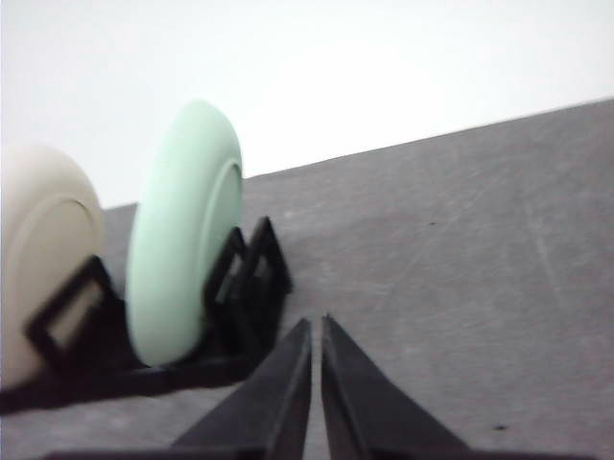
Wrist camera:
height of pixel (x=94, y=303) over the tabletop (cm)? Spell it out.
Three centimetres

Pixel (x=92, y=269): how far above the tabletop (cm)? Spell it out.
Seven centimetres

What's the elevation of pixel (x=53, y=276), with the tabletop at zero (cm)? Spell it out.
Nine centimetres

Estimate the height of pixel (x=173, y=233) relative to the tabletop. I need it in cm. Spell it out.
Fourteen centimetres

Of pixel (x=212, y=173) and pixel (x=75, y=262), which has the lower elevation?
Pixel (x=75, y=262)

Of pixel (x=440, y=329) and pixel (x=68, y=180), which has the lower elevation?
Pixel (x=440, y=329)

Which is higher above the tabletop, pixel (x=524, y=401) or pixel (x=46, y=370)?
Pixel (x=46, y=370)

